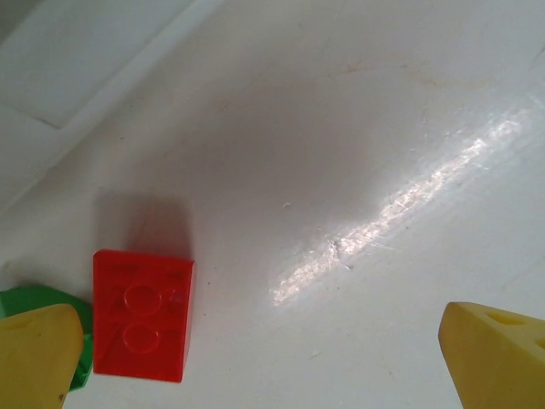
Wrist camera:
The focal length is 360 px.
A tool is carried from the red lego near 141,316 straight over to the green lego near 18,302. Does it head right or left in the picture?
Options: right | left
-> left
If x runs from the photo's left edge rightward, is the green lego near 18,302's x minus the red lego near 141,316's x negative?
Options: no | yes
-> yes
